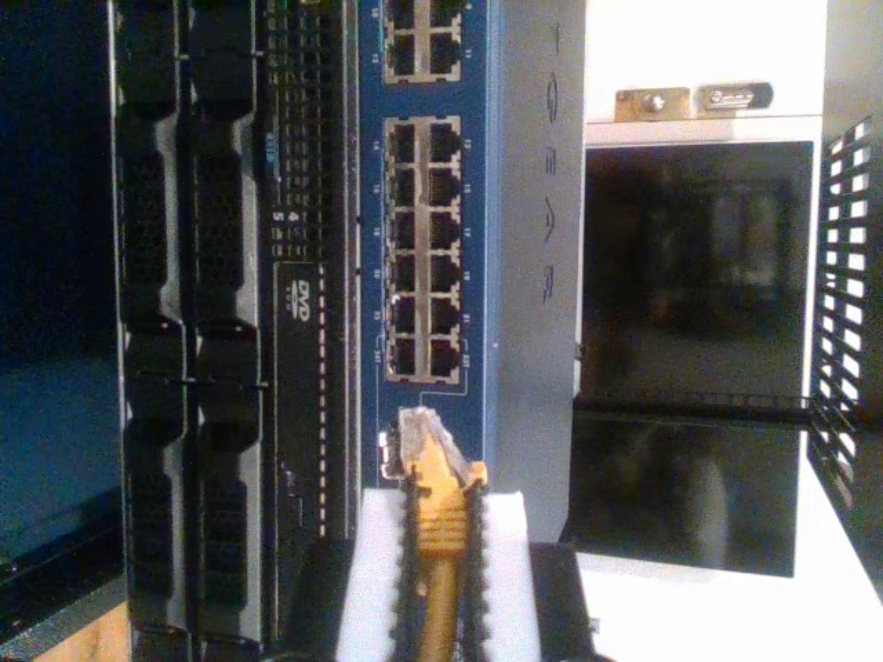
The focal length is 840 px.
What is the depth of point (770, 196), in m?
2.57
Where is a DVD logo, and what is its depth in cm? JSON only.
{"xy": [298, 286], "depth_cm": 27.7}
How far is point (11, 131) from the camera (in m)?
0.36
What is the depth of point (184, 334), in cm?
28.8
